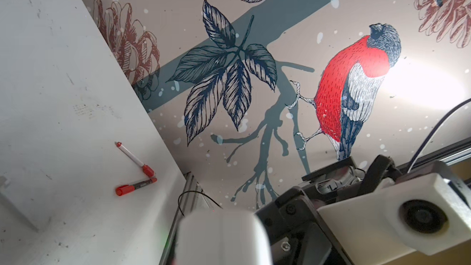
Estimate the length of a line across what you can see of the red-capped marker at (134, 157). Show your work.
Physical size: about 10.4 cm
Edge pixels: (118, 142), (153, 176)
Apparent size = sqrt((153 - 118)^2 + (176 - 142)^2) = 49 px
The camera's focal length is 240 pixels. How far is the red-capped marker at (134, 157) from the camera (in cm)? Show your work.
Depth = focal length * physical size / apparent size = 240 * 10.4 / 49 = 50.9 cm
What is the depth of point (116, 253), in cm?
36.0
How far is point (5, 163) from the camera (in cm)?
26.6
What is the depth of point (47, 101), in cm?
35.5
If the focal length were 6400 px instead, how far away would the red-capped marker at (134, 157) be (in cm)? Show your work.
Depth = focal length * physical size / apparent size = 6400 * 10.4 / 49 = 1358.4 cm
